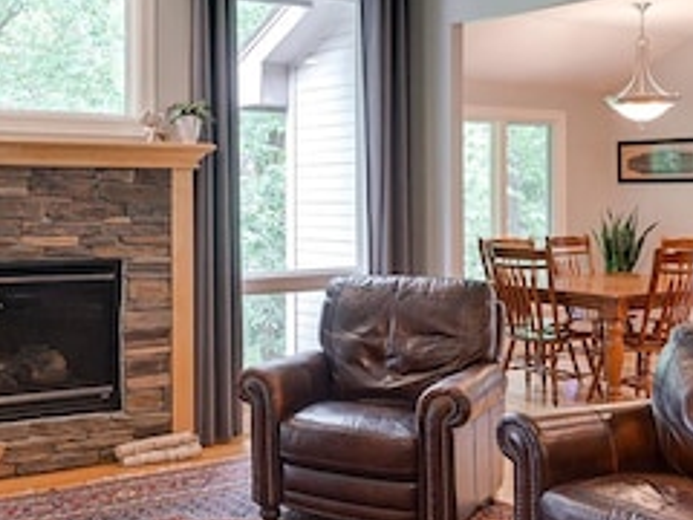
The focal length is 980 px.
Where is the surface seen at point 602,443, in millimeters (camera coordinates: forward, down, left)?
(3169, 543, -750)

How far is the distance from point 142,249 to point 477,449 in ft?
6.41

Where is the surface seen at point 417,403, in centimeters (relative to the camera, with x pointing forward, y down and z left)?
(391, 54, -25)

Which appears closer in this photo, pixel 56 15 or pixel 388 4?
pixel 56 15

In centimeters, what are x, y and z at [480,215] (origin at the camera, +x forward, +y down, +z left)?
(870, -40, -111)

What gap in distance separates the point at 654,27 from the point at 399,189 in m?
3.55

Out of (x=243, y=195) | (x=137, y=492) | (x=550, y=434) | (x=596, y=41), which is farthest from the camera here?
(x=596, y=41)

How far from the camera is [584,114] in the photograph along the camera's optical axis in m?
9.37

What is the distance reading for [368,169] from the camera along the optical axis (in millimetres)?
5759

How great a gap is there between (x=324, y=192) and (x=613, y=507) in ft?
11.2

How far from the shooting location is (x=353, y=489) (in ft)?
12.4

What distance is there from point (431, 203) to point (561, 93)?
11.9ft

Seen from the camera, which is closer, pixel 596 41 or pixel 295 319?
pixel 295 319

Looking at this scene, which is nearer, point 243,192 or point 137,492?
point 137,492

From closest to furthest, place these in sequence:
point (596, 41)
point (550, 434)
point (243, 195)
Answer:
1. point (550, 434)
2. point (243, 195)
3. point (596, 41)

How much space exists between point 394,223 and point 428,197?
32 centimetres

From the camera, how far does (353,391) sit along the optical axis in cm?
428

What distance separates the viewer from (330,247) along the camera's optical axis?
19.7 feet

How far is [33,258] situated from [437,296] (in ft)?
6.19

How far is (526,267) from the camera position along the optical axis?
6627mm

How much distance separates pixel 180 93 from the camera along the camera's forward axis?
504cm

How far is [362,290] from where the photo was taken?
14.5ft

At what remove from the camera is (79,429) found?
4.73 metres
